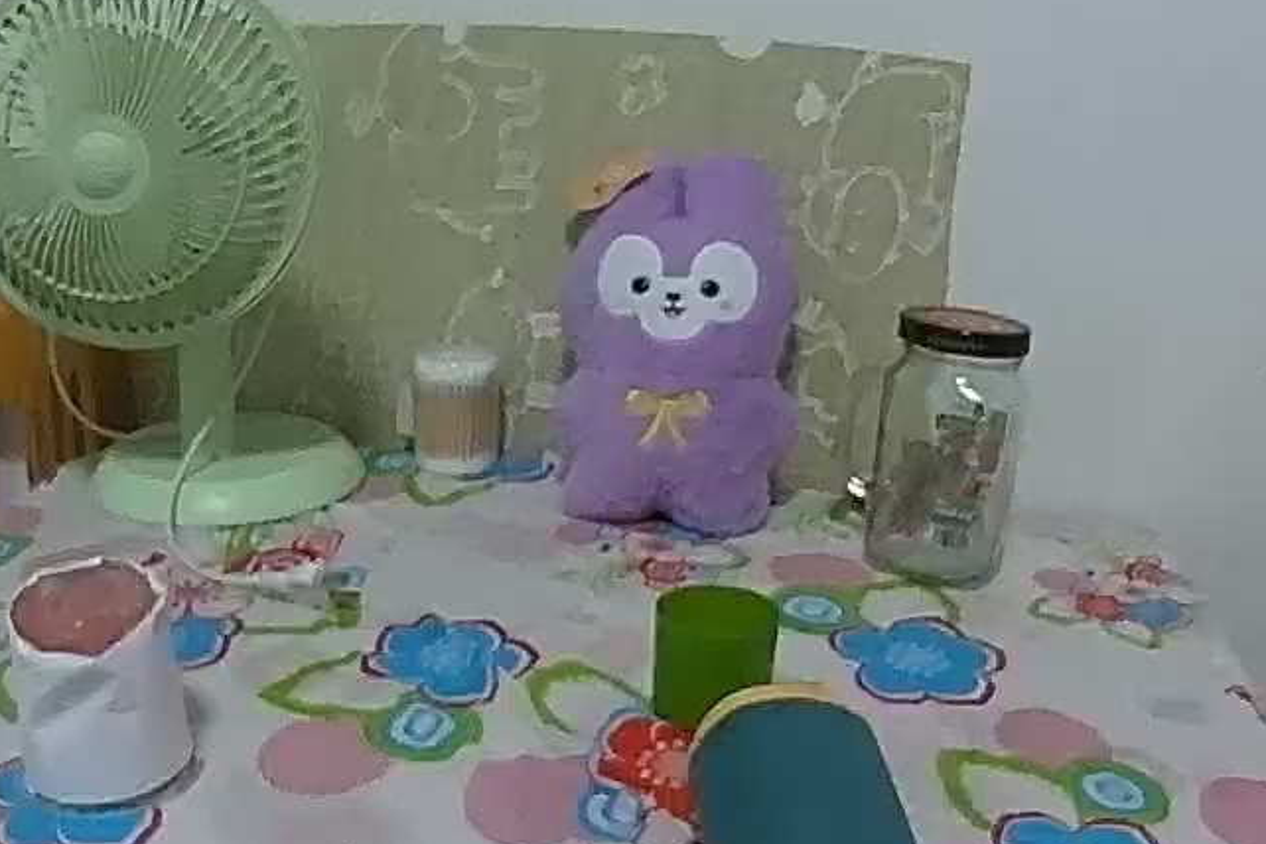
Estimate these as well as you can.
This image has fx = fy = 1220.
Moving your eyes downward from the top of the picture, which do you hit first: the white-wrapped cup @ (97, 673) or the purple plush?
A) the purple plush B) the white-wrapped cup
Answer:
A
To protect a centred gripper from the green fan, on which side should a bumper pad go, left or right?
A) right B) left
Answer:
B
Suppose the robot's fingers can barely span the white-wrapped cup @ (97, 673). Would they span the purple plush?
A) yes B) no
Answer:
B
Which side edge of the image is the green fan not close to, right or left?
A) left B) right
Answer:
B
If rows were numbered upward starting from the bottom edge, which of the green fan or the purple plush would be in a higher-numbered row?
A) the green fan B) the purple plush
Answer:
A
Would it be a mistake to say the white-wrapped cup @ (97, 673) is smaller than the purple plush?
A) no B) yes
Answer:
A
